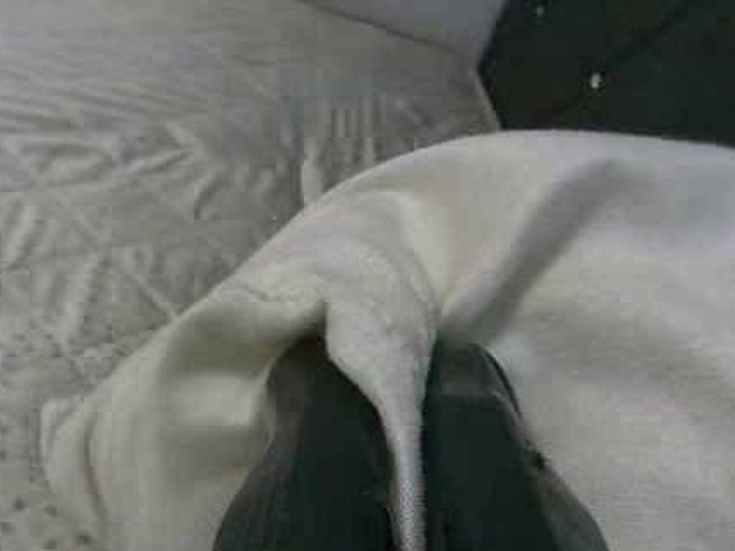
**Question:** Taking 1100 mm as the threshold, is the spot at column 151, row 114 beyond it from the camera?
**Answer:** no

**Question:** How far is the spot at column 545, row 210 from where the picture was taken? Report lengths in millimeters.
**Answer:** Estimated at 106 mm.

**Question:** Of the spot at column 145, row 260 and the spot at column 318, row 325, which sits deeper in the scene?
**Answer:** The spot at column 145, row 260 is farther.

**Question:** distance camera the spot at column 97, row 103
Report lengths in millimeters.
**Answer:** The camera is 751 mm from the spot at column 97, row 103.

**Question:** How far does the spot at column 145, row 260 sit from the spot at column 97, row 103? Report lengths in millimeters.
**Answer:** Close to 249 mm.

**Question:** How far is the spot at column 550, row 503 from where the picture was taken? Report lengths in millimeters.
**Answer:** Depth: 61 mm.

